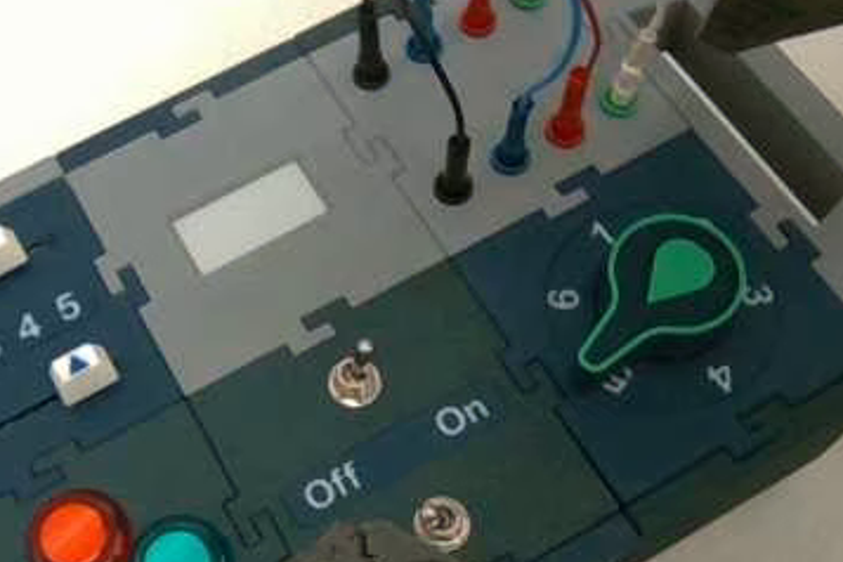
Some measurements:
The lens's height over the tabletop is 393mm.
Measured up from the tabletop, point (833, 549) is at 0mm.
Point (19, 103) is 0mm above the tabletop.
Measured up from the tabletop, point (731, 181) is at 86mm.
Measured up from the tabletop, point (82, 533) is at 91mm.
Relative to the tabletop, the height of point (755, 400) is 87mm.
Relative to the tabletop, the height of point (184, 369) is 84mm.
